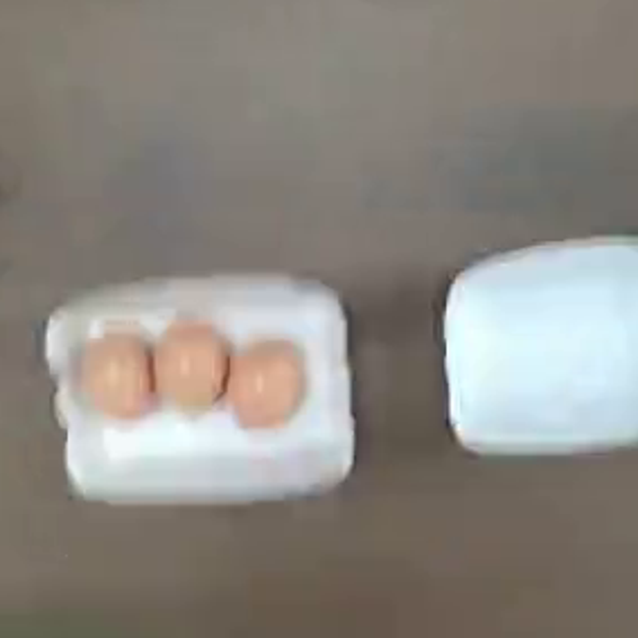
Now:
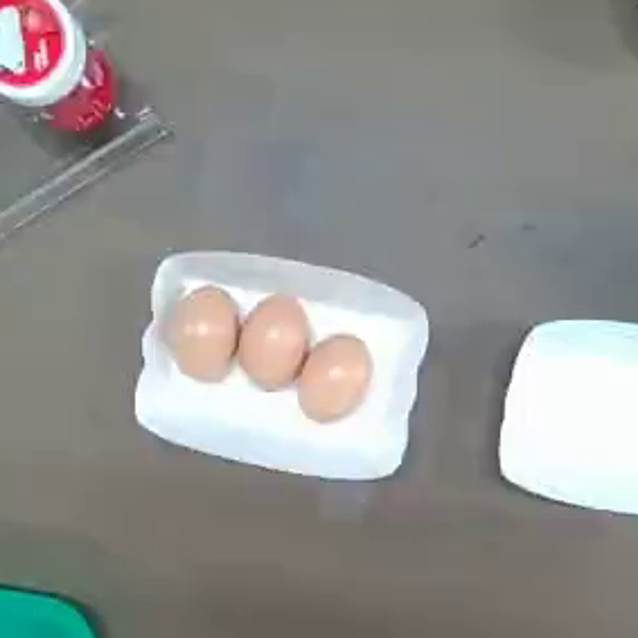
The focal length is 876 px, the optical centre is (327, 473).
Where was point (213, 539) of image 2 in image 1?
[195, 569]
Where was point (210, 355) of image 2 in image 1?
[129, 396]
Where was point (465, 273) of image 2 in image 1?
[371, 236]
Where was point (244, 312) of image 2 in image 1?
[155, 338]
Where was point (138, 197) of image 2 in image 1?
[9, 253]
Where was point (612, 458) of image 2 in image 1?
[575, 392]
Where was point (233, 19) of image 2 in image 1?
[41, 32]
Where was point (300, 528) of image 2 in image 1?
[277, 537]
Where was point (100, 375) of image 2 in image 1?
[33, 441]
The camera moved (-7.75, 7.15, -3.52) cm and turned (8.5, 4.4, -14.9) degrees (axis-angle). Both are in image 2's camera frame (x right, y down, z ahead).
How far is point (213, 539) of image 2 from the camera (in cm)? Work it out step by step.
Match in image 1: (195, 569)
Lens distortion: small
With the camera's turn undone = (195, 569) rotated by (-8.5, -4.4, 14.9) degrees = (83, 657)
Disparity in x = 83 − 213 = -130 px
Pixels from centre = 83 − 327 = -244 px
Depth = (focal length × move right − pixels from centre × move ahead) / disparity = (876 × (-7.75) − (-244) × (-3.52)) / (-130) = (-6789 − 858.88) / (-130) = -7647.88 / (-130) = 58.8 cm
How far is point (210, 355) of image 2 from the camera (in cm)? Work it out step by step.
Match in image 1: (129, 396)
Lens distortion: small
With the camera's turn undone = (129, 396) rotated by (-8.5, -4.4, 14.9) degrees = (69, 467)
Disparity in x = 69 − 210 = -141 px
Pixels from centre = 69 − 327 = -258 px
Depth = (focal length × move right − pixels from centre × move ahead) / disparity = (876 × (-7.75) − (-258) × (-3.52)) / (-141) = (-6789 − 908.16) / (-141) = -7697.16 / (-141) = 54.6 cm
